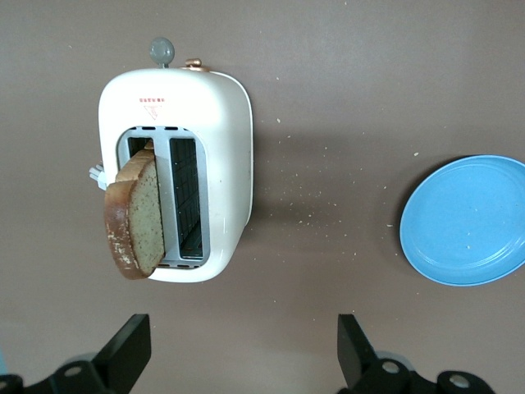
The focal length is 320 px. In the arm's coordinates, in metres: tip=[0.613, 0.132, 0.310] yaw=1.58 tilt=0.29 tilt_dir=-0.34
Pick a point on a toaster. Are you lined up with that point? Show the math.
Toaster: pixel (192, 108)
Going straight down, the gripper lands at: (280, 166)
Error right in the image ≈ -0.070 m
Error up in the image ≈ 0.095 m
Image right, in the arm's axes = (cos(yaw), sin(yaw)) = (cos(1.58), sin(1.58)) = (-0.009, 1.000)
Image up, in the arm's axes = (-sin(yaw), cos(yaw)) = (-1.000, -0.009)
Move = error right × image right + error up × image up = -0.070 × (-0.009, 1.000) + 0.095 × (-1.000, -0.009) = (-0.094, -0.071) m
Target = tip + move = (0.613, 0.132) + (-0.094, -0.071) = (0.519, 0.061) m
Distance to move = √((-0.094)² + (-0.071)²) = 0.118 m
Lined up (within 0.02 m)? 0.118 ≥ 0.02, so no
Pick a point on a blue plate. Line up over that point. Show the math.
Blue plate: pixel (462, 231)
Going straight down, the gripper lands at: (280, 166)
Error right in the image ≈ 0.269 m
Error up in the image ≈ -0.093 m
Image right, in the arm's axes = (cos(yaw), sin(yaw)) = (cos(1.58), sin(1.58)) = (-0.009, 1.000)
Image up, in the arm's axes = (-sin(yaw), cos(yaw)) = (-1.000, -0.009)
Move = error right × image right + error up × image up = 0.269 × (-0.009, 1.000) + (-0.093) × (-1.000, -0.009) = (0.091, 0.270) m
Target = tip + move = (0.613, 0.132) + (0.091, 0.270) = (0.704, 0.402) m
Distance to move = √(0.091² + 0.270²) = 0.285 m
Lined up to begin with (within 0.02 m)? 0.285 ≥ 0.02, so no
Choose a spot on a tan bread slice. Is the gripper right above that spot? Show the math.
Tan bread slice: pixel (132, 205)
Going straight down, the gripper lands at: (280, 166)
Error right in the image ≈ -0.108 m
Error up in the image ≈ 0.023 m (measured parallel to the ground, though from here the point appears below the landing spot)
Image right, in the arm's axes = (cos(yaw), sin(yaw)) = (cos(1.58), sin(1.58)) = (-0.009, 1.000)
Image up, in the arm's axes = (-sin(yaw), cos(yaw)) = (-1.000, -0.009)
Move = error right × image right + error up × image up = -0.108 × (-0.009, 1.000) + 0.023 × (-1.000, -0.009) = (-0.022, -0.108) m
Target = tip + move = (0.613, 0.132) + (-0.022, -0.108) = (0.591, 0.024) m
Distance to move = √((-0.022)² + (-0.108)²) = 0.110 m
Lined up (within 0.02 m)? 0.110 ≥ 0.02, so no
